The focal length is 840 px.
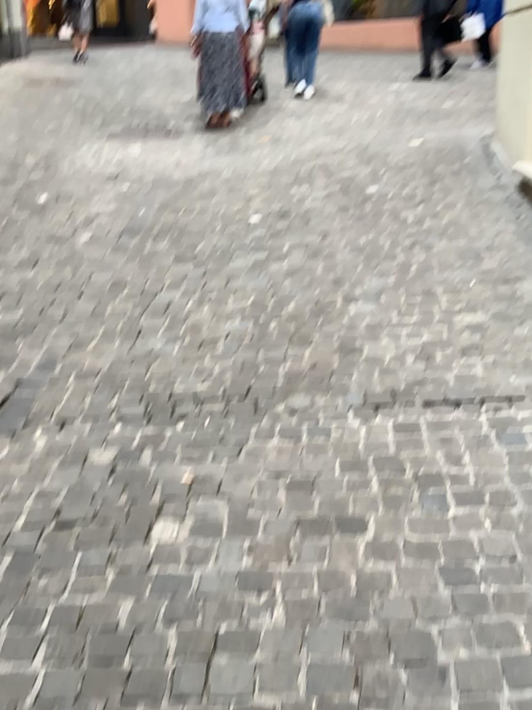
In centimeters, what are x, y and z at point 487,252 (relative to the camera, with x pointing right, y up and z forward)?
(112, 51, 421)

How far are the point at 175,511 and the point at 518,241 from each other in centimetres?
272

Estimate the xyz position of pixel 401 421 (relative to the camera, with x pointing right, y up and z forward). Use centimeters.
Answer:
(45, -22, 276)

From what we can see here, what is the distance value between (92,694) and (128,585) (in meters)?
0.35

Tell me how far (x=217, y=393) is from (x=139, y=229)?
198cm

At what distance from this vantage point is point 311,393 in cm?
298

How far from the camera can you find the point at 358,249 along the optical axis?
14.5ft

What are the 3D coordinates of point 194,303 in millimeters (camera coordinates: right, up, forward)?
(-332, 237, 3870)

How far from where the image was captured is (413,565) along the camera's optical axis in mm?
2092

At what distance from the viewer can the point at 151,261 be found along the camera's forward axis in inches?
170

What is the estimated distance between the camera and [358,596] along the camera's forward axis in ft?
6.57

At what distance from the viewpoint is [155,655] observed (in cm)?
187

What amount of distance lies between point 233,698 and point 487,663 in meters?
0.54

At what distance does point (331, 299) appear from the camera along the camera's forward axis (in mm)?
3801

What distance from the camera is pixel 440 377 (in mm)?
3030

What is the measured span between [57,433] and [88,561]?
0.76 m

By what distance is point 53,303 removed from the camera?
3.94 m
